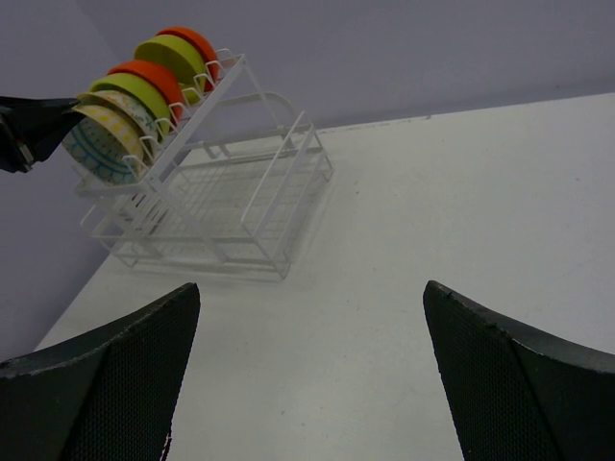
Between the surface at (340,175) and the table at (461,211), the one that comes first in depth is the table at (461,211).
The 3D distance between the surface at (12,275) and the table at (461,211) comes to 842 millimetres.
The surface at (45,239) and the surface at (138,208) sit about 198 millimetres from each other.
